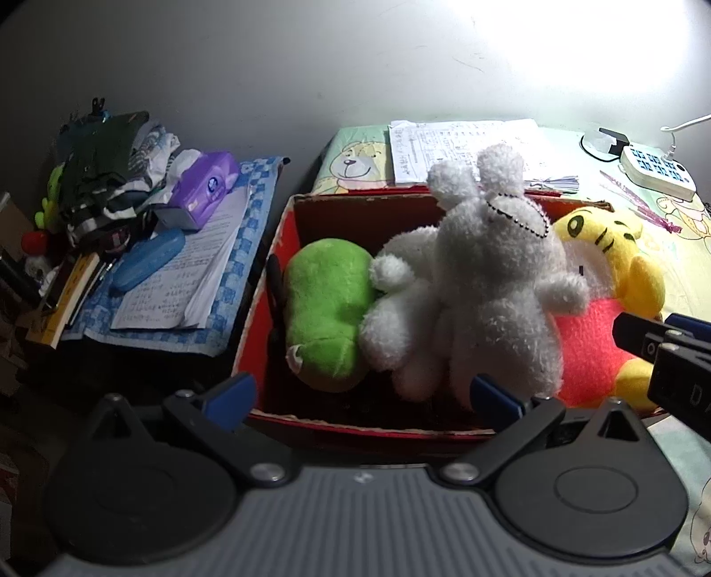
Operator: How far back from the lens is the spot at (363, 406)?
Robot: approximately 250 mm
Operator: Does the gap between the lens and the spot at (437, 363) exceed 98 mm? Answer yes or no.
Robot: yes
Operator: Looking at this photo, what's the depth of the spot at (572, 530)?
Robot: approximately 38 mm
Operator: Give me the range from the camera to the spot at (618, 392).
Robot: approximately 140 mm
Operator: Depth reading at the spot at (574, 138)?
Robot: approximately 510 mm
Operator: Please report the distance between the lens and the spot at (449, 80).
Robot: approximately 502 mm
